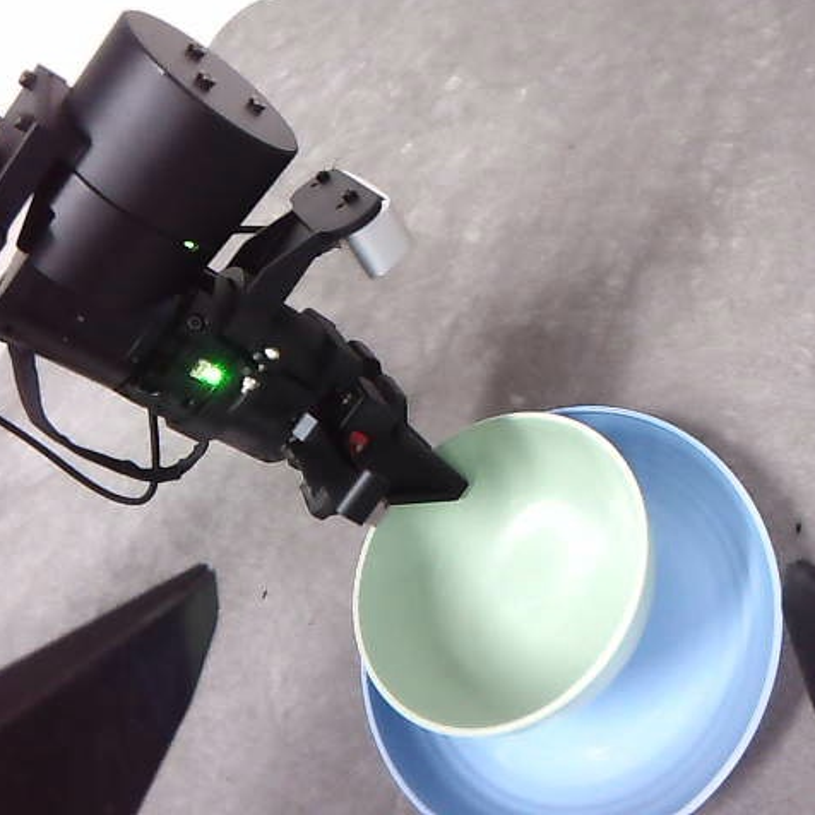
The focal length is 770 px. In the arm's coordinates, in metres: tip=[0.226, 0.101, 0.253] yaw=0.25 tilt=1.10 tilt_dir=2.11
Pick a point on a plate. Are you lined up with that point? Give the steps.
Plate: at (709, 677)
Going straight down, the gripper lands: below the image
Gap right in the image ≈ -0.025 m
Gap up in the image ≈ 0.051 m
Image right, in the arm's axes = (cos(yaw), sin(yaw)) = (cos(0.25), sin(0.25)) = (0.969, 0.247)
Image up, in the arm's axes = (-sin(yaw), cos(yaw)) = (-0.247, 0.969)
Move = gap right × image right + gap up × image up = -0.025 × (0.969, 0.247) + 0.051 × (-0.247, 0.969) = (-0.037, 0.043) m
Goal = tip + move = (0.226, 0.101) + (-0.037, 0.043) = (0.189, 0.144) m
Length of the move = √((-0.037)² + 0.043²) = 0.057 m
Lined up (within 0.02 m)? 0.057 ≥ 0.02, so no
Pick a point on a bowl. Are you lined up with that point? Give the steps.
Bowl: at (512, 577)
Going straight down, the gripper lands: below the image
Gap right in the image ≈ -0.102 m
Gap up in the image ≈ 0.099 m
Image right, in the arm's axes = (cos(yaw), sin(yaw)) = (cos(0.25), sin(0.25)) = (0.969, 0.247)
Image up, in the arm's axes = (-sin(yaw), cos(yaw)) = (-0.247, 0.969)
Move = gap right × image right + gap up × image up = -0.102 × (0.969, 0.247) + 0.099 × (-0.247, 0.969) = (-0.123, 0.071) m
Goal = tip + move = (0.226, 0.101) + (-0.123, 0.071) = (0.103, 0.172) m
Length of the move = √((-0.123)² + 0.071²) = 0.142 m
Lined up (within 0.02 m)? 0.142 ≥ 0.02, so no
